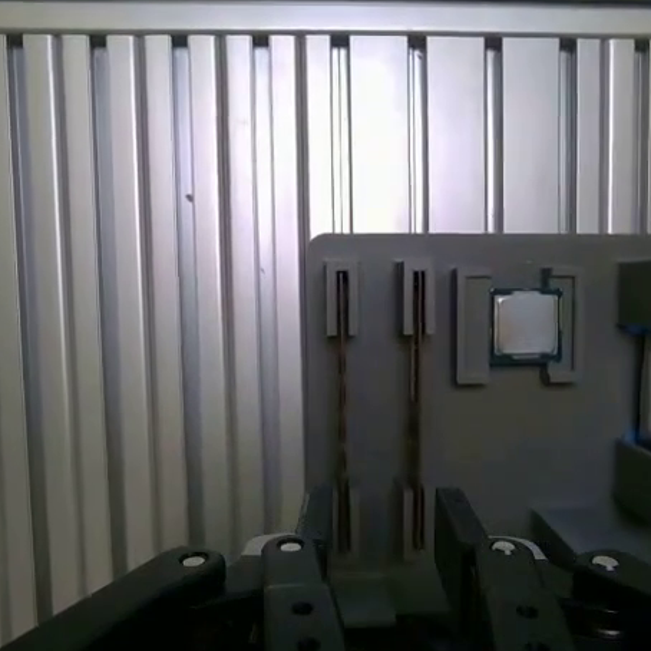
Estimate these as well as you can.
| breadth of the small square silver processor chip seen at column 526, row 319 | 3.3 cm |
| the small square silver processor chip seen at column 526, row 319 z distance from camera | 27.5 cm |
